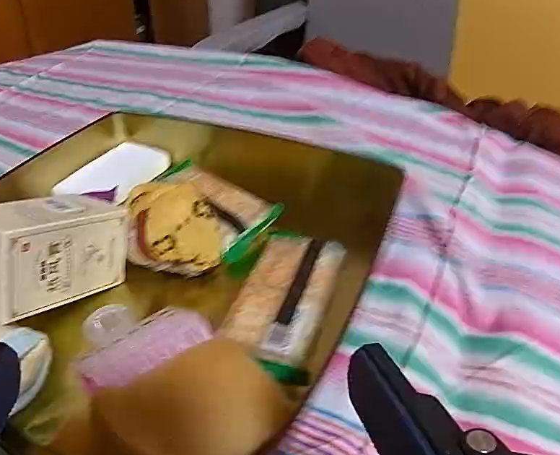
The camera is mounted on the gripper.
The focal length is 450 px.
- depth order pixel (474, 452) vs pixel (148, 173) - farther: pixel (148, 173)
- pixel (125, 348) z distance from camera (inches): 7.4
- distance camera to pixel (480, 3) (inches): 31.7
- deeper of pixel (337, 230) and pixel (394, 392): pixel (337, 230)
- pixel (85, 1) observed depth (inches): 37.1
